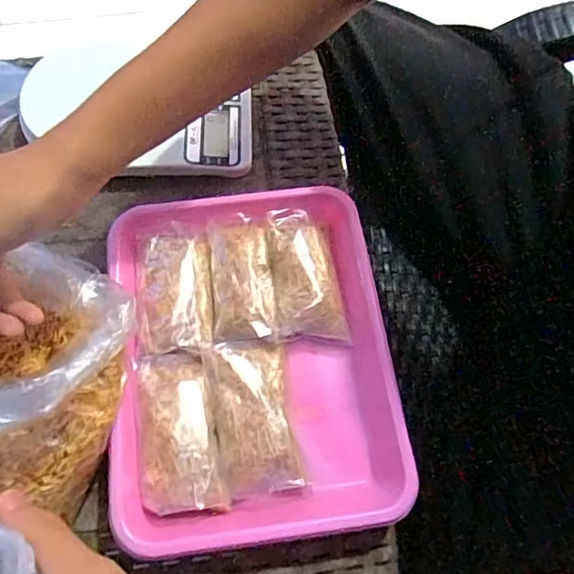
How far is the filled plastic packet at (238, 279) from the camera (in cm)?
36.9
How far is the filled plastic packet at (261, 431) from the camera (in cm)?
34.2
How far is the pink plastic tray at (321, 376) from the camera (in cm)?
35.8
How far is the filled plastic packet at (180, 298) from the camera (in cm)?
36.9
